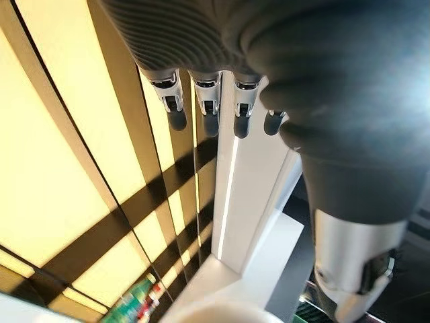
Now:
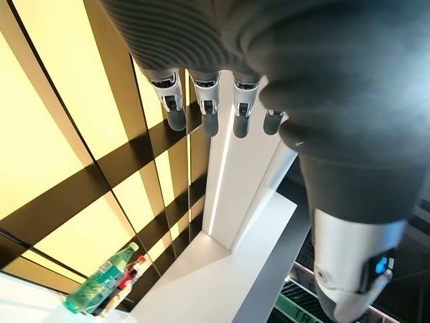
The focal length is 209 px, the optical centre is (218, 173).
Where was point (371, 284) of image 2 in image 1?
on the gripper
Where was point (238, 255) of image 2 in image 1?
[248, 278]
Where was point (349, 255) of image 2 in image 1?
on the gripper
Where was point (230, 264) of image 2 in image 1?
[240, 287]
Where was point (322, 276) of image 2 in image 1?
on the gripper
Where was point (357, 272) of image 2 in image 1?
on the gripper
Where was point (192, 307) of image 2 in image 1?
out of view
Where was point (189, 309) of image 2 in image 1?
out of view
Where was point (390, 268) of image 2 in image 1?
on the gripper
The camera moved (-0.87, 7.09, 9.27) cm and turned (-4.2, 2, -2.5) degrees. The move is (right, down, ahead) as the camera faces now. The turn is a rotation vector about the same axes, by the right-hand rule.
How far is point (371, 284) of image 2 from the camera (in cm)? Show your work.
Same point in image 1: it moves with the camera, so can't triangulate
Depth by eye ≈ 7.2 cm
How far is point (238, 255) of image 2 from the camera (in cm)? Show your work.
Same point in image 1: (248, 278)
Lens distortion: small
Without the rotation = (248, 278) rotated by (4.2, -2, 2.5) degrees = (236, 260)
Shift in y = 260 - 255 = 5 px, too small to triangulate
Depth by eye ≈ 144.3 cm
